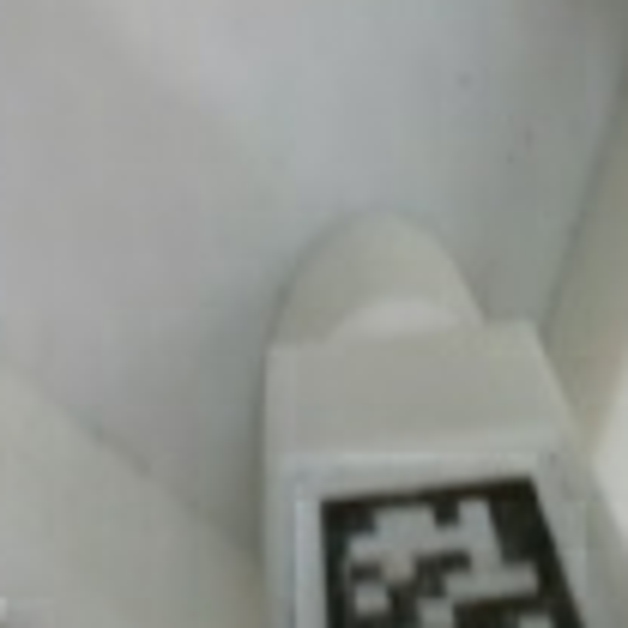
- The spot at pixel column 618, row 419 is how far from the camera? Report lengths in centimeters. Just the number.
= 11.3
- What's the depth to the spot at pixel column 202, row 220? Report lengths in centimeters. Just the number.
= 13.3
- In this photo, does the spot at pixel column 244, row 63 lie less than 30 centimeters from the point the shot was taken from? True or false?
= true
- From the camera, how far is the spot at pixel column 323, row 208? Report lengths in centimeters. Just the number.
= 13.3
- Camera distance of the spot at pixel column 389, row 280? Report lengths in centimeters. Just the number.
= 12.1
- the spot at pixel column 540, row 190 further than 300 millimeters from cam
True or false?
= false
